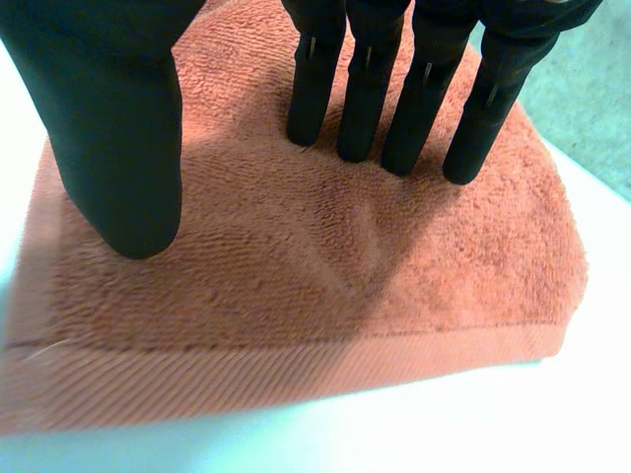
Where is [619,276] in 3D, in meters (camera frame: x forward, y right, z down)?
(0.303, 0.242, 0.034)

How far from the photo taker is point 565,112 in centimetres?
57.1

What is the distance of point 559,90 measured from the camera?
0.564 meters

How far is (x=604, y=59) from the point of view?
1.727ft

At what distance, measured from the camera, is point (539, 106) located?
58.4 centimetres

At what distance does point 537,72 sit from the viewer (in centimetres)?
56.7

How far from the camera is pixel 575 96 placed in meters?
0.557

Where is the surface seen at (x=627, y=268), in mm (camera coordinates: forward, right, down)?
(323, 265, 30)

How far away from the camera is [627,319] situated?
251 millimetres

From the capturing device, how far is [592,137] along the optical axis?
1.857ft

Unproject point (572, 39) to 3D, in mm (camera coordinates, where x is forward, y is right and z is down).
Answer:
(535, 362, -269)

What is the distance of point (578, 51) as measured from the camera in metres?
0.537
